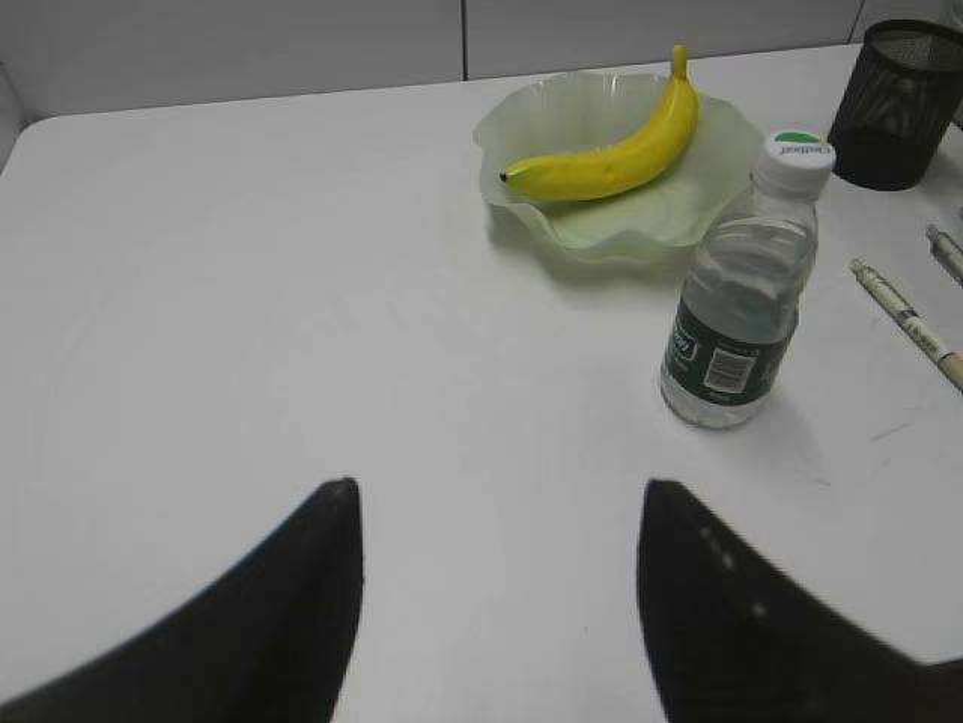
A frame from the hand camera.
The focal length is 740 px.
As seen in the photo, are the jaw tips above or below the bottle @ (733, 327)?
below
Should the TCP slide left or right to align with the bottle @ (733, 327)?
right
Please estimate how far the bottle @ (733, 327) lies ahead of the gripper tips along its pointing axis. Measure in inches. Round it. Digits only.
9
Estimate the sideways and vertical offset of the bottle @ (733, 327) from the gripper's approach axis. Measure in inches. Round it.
5 right; 2 down
